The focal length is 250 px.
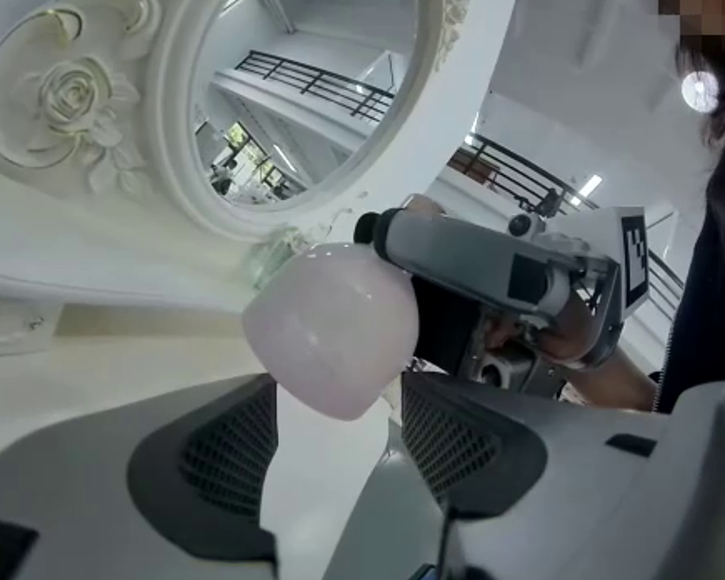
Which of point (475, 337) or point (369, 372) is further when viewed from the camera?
point (475, 337)

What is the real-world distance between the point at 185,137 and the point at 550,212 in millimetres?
3814

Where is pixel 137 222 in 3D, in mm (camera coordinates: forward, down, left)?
(220, -69, 259)

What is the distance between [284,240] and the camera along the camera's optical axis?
1.371ft

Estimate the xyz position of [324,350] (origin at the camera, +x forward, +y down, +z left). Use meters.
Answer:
(0.092, 0.023, 0.014)

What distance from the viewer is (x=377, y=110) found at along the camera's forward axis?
3829 mm

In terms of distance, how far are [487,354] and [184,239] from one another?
1.205 ft

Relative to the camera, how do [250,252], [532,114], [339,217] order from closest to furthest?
[250,252], [339,217], [532,114]

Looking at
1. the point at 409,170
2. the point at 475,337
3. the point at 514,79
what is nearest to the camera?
the point at 475,337

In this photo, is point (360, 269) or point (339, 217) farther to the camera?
point (339, 217)

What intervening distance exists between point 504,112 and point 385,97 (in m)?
2.374

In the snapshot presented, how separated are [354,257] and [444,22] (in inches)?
24.46

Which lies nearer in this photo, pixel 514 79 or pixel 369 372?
pixel 369 372

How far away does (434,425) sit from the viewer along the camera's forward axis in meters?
0.084

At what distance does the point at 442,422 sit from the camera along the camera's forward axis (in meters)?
0.078

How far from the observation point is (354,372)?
9.6 cm

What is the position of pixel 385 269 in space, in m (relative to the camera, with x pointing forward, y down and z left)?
(0.108, -0.009, -0.010)

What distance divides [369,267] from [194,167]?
0.270 m

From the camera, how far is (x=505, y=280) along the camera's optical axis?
3.85 inches

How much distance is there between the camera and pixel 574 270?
11.7 centimetres

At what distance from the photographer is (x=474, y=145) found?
10.095 ft

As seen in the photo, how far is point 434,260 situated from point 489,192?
3259 mm

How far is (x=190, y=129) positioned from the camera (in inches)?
7.78
